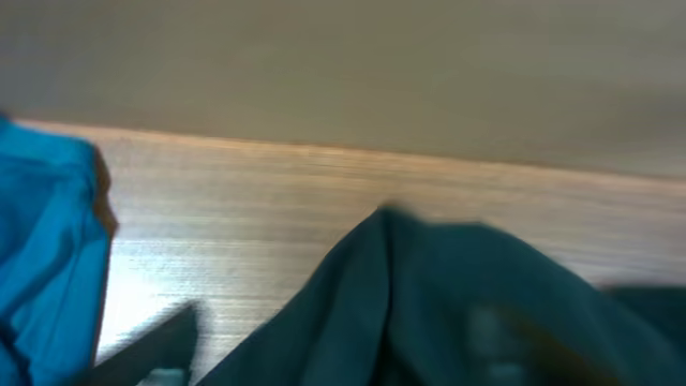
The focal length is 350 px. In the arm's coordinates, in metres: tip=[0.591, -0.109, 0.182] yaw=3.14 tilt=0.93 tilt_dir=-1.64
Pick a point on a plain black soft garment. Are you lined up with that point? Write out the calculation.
Plain black soft garment: at (434, 305)
Where the gripper would land, going straight down: (318, 351)
Error right in the image ≈ 0.078 m
Error up in the image ≈ 0.028 m
Image right, in the arm's axes = (cos(yaw), sin(yaw)) = (cos(3.14), sin(3.14)) = (-1.000, 0.002)
Image up, in the arm's axes = (-sin(yaw), cos(yaw)) = (-0.002, -1.000)
Move = error right * image right + error up * image up = 0.078 * (-1.000, 0.002) + 0.028 * (-0.002, -1.000) = (-0.078, -0.028) m
Goal = tip + move = (0.591, -0.109) + (-0.078, -0.028) = (0.513, -0.137) m
Length of the move = sqrt((-0.078)^2 + (-0.028)^2) = 0.083 m
Lined up (within 0.02 m)? 0.083 >= 0.02, so no
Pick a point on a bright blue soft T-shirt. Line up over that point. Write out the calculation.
Bright blue soft T-shirt: at (54, 235)
Where the gripper would land, going straight down: (318, 351)
Error right in the image ≈ -0.202 m
Error up in the image ≈ 0.074 m
Image right, in the arm's axes = (cos(yaw), sin(yaw)) = (cos(3.14), sin(3.14)) = (-1.000, 0.002)
Image up, in the arm's axes = (-sin(yaw), cos(yaw)) = (-0.002, -1.000)
Move = error right * image right + error up * image up = -0.202 * (-1.000, 0.002) + 0.074 * (-0.002, -1.000) = (0.202, -0.074) m
Goal = tip + move = (0.591, -0.109) + (0.202, -0.074) = (0.793, -0.183) m
Length of the move = sqrt(0.202^2 + (-0.074)^2) = 0.215 m
Lined up before moving (within 0.02 m)? 0.215 >= 0.02, so no
